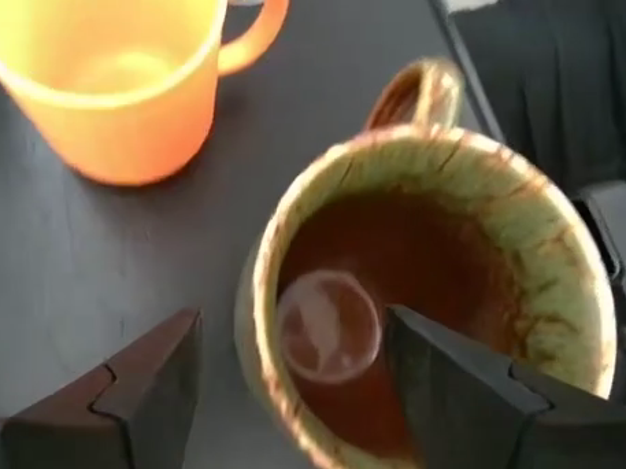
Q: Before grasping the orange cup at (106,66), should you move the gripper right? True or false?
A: false
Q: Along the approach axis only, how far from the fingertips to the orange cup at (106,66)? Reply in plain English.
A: 15.2 cm or so.
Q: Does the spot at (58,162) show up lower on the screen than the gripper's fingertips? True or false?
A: False.
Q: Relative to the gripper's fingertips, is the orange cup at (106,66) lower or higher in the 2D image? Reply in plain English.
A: The orange cup at (106,66) is higher in the 2D image.
